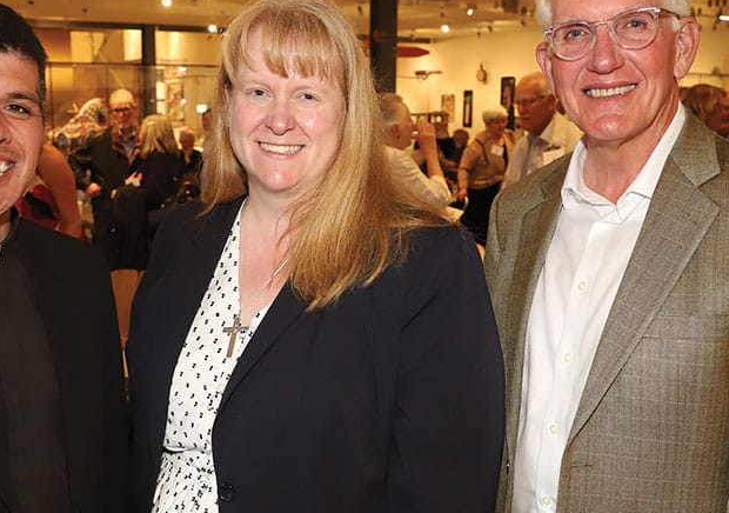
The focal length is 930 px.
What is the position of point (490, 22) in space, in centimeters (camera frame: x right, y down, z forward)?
(233, -432, 1760)

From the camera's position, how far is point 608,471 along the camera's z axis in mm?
1659

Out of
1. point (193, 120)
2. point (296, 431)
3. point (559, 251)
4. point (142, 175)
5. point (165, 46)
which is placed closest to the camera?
point (296, 431)

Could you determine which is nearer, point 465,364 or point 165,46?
point 465,364

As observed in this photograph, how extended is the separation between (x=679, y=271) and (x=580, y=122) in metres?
0.36

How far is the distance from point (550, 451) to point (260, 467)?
1.86ft

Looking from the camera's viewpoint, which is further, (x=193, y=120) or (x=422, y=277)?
(x=193, y=120)

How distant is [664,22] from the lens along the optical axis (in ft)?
5.96

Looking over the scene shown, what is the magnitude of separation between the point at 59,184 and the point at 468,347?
429cm

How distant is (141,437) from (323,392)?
0.44m

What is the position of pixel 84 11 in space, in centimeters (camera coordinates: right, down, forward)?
(-327, -285, 1072)

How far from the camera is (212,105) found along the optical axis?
75.5 inches

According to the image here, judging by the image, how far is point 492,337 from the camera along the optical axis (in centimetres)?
164

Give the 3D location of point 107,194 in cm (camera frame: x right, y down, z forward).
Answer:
(-181, -44, 646)

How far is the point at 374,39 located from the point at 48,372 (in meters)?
11.0

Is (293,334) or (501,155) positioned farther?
(501,155)

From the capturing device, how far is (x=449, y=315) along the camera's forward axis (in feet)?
5.24

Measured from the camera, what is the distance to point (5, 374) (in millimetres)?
1618

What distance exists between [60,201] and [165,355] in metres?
4.01

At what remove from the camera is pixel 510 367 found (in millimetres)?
1842

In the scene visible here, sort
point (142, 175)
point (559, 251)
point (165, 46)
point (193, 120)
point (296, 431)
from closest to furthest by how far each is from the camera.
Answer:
1. point (296, 431)
2. point (559, 251)
3. point (142, 175)
4. point (193, 120)
5. point (165, 46)

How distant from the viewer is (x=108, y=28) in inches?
384

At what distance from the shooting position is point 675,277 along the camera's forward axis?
64.3 inches
